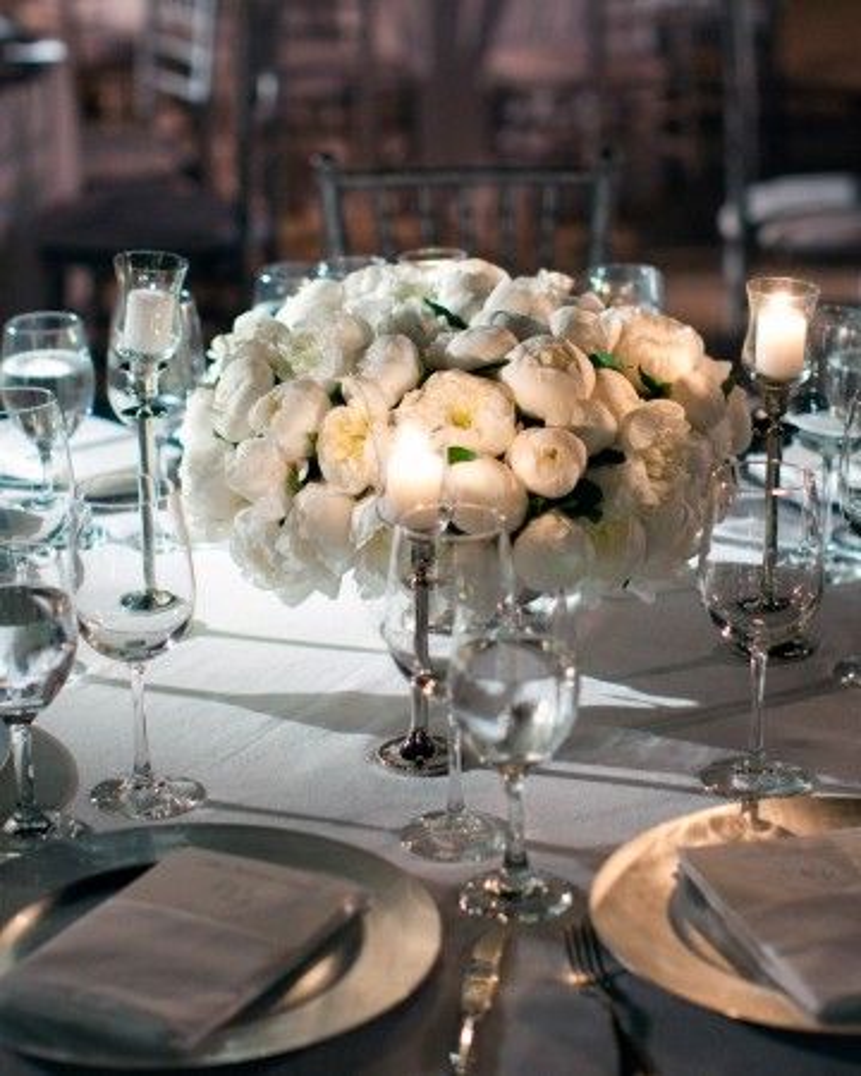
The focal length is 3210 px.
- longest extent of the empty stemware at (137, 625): 0.2 meters
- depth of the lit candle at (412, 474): 2.1 meters
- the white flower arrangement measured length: 0.4 meters
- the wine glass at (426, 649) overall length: 0.2 meters
